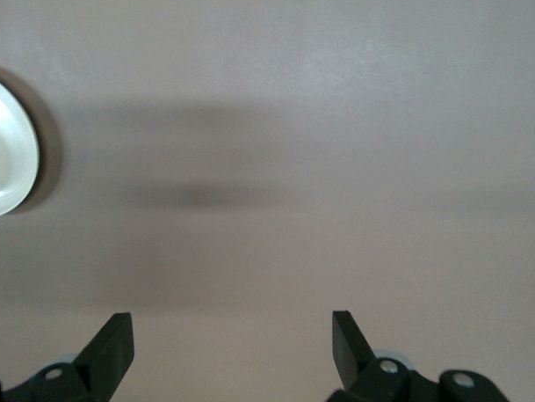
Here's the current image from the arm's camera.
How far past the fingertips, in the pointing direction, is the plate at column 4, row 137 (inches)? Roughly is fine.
It's 11 in.
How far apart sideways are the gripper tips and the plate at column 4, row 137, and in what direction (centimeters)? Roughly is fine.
That's 30 cm left.
